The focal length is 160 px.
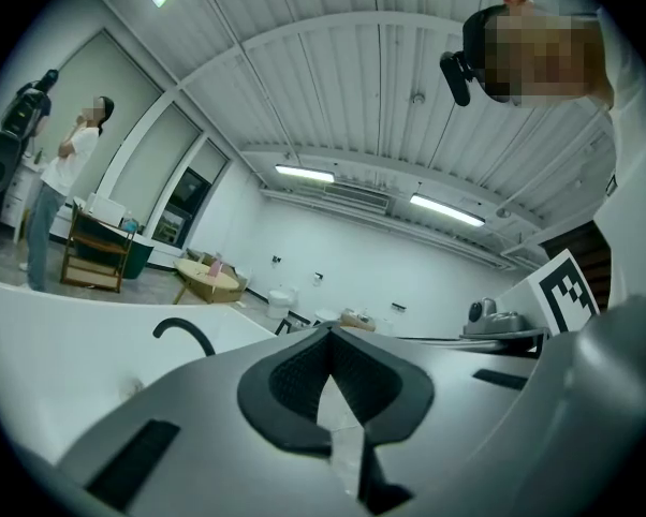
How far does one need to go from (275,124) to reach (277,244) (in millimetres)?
2450

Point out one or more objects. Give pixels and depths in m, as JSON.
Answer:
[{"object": "spout", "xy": [197, 333], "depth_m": 0.297}]

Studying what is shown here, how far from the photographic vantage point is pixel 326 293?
328.6 cm

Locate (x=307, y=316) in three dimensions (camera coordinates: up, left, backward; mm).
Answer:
(-1220, 323, -3277)

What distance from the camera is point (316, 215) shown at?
3.633m

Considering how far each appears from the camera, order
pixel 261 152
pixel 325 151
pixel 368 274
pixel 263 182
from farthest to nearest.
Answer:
pixel 263 182 > pixel 368 274 > pixel 261 152 > pixel 325 151

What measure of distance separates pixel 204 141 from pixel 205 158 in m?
0.348

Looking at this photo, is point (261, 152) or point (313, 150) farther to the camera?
point (261, 152)

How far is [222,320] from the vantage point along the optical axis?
41.76 inches

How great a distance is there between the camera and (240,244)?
12.329ft

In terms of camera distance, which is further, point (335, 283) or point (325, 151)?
point (335, 283)

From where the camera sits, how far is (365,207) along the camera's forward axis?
285.9cm

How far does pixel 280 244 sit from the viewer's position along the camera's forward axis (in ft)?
12.141

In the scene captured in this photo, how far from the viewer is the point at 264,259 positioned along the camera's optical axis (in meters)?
3.718

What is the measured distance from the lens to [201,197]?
2.621 metres

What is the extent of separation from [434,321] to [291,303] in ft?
9.272

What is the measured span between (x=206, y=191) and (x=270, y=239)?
176.0cm

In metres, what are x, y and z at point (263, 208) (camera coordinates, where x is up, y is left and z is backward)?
(1.302, 1.564, -4.007)
